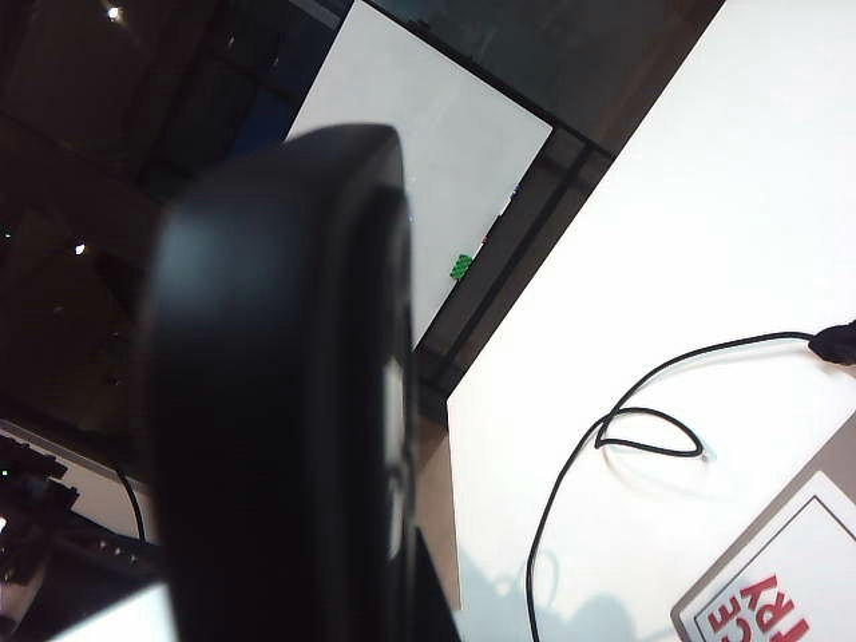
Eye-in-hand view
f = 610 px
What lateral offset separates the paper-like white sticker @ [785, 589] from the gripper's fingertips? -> About 144 millimetres to the right, I think.
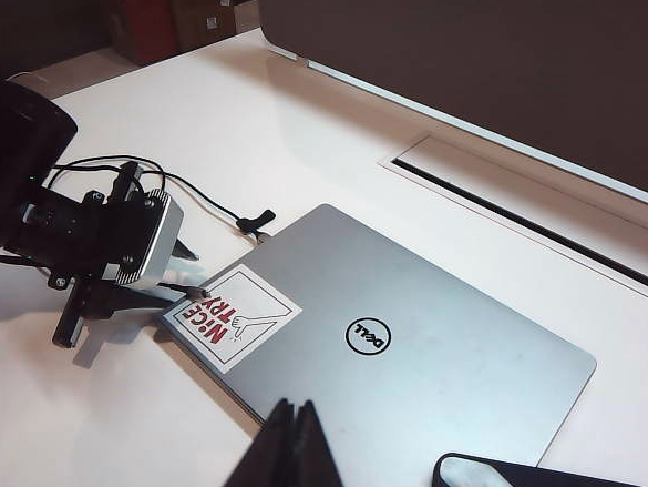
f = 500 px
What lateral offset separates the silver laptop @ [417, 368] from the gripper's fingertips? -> About 64 millimetres to the right, I think.
